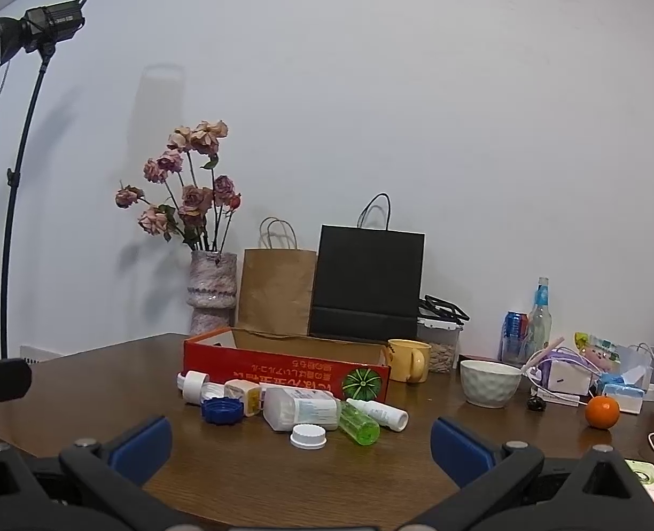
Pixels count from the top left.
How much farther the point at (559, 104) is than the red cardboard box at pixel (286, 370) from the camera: 39.6 cm.
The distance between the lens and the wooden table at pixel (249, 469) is 34.4 cm.
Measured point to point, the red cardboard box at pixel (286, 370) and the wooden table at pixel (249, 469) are 25.2 cm apart.
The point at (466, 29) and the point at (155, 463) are 134.6 cm apart.
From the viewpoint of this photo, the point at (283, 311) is 100.3 cm away.
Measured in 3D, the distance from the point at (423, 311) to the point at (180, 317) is 70.2 cm.
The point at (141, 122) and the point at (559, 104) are 133.3 cm apart.
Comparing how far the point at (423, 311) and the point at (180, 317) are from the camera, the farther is the point at (180, 317).
